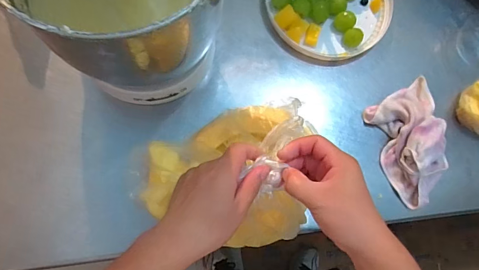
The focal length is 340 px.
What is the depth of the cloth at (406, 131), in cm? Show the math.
Edge pixels: (381, 101), (428, 202)
Actual size ~ 16.9 cm
Size in the image = sqrt((428 - 381)**2 + (202 - 101)**2) = 111 px
Distance = focal length * actual size / size in the image = 340 * 16.9 / 111 = 51.8 cm
